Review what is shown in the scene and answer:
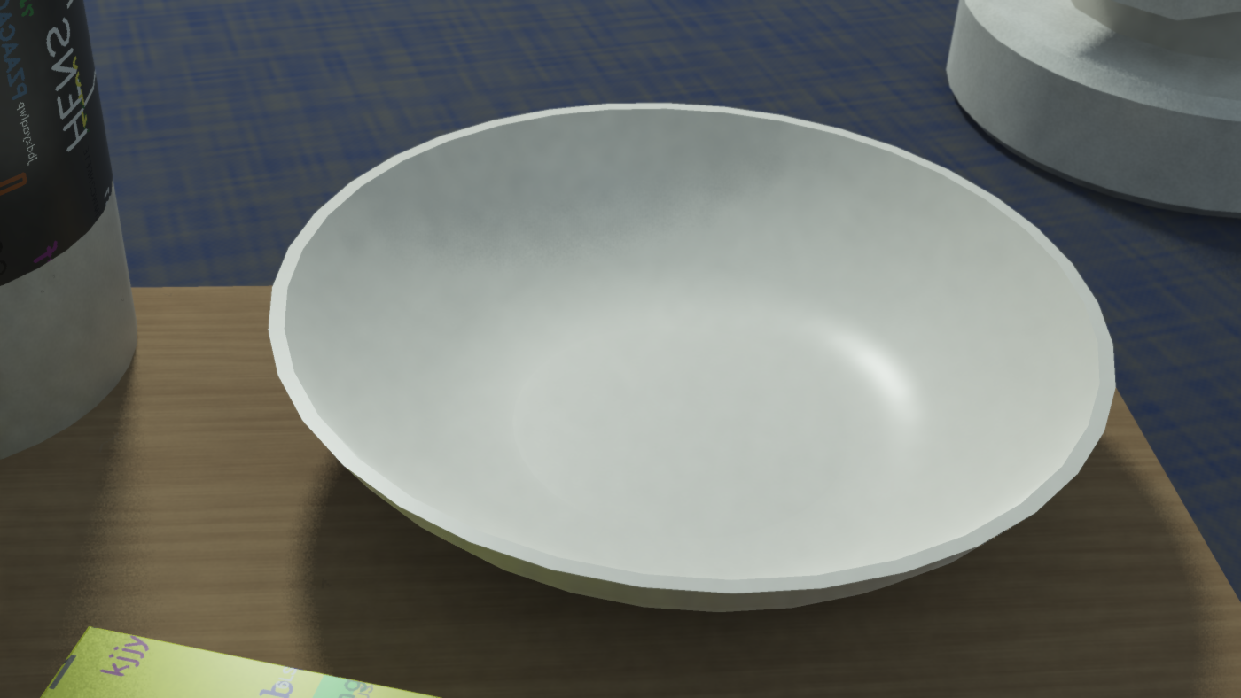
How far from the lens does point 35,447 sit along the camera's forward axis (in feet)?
1.050

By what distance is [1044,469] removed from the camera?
282mm

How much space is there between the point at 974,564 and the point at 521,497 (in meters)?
0.091

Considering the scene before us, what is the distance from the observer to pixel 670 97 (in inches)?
18.25

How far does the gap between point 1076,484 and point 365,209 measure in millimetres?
165

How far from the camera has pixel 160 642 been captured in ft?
0.787

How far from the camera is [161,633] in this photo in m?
0.280

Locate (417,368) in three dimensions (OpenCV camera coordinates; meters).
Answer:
(-0.044, 0.004, 0.330)

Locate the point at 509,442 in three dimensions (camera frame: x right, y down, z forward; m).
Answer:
(-0.023, 0.020, 0.323)

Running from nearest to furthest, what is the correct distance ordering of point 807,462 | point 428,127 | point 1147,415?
1. point 807,462
2. point 1147,415
3. point 428,127

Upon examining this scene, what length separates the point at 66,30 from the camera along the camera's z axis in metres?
0.294

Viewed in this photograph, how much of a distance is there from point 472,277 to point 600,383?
0.041 meters

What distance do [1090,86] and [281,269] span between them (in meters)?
0.227

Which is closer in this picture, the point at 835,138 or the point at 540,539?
the point at 540,539

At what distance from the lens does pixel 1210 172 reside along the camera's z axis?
41.0cm

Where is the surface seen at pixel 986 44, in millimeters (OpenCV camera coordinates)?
(105, -88, 441)

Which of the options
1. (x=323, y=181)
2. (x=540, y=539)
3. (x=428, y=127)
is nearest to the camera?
(x=540, y=539)

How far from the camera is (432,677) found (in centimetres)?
27.5

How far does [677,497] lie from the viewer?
31.1 cm

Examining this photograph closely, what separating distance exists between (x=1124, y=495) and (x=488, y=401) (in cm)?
13.7

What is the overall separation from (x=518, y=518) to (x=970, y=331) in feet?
0.362

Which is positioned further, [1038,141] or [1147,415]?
[1038,141]

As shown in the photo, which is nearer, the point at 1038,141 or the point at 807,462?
the point at 807,462
